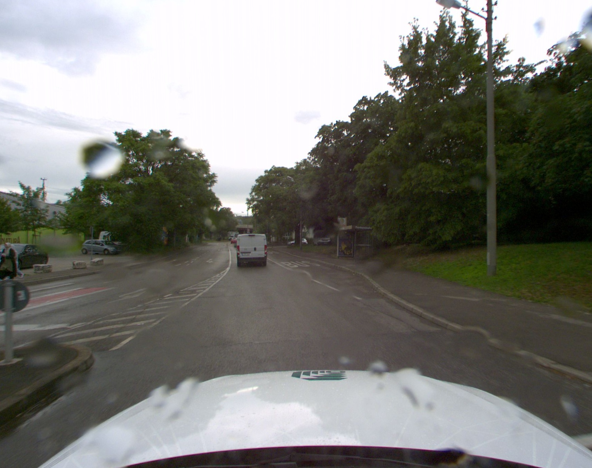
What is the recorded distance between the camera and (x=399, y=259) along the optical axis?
20.5 m

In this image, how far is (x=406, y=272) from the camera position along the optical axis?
1522cm

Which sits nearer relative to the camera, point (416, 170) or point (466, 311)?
point (466, 311)

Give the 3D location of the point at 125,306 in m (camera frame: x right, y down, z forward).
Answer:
(-4.69, 1.99, 9.33)

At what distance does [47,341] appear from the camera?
598 cm

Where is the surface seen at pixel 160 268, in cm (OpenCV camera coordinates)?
(-904, 229, 2262)

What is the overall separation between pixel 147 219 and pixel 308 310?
31.4 m

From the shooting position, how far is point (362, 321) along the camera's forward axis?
21.4 ft

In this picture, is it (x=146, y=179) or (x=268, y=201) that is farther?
(x=268, y=201)

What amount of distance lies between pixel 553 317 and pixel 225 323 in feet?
20.5

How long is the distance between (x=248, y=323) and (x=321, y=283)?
6362 mm

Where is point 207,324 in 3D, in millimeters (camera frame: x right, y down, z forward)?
(-1793, 1834, 6830)

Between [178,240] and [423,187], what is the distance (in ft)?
150

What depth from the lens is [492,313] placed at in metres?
6.24

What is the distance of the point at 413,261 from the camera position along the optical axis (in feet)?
60.7

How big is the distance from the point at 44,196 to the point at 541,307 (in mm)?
48380

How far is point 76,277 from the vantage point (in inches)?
687

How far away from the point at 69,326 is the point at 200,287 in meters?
5.95

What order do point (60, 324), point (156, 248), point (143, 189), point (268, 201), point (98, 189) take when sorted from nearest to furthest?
point (60, 324) → point (98, 189) → point (156, 248) → point (143, 189) → point (268, 201)

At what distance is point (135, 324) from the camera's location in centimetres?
704

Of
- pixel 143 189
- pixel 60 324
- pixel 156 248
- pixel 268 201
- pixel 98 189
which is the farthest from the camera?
pixel 268 201

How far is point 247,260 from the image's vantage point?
2185 cm
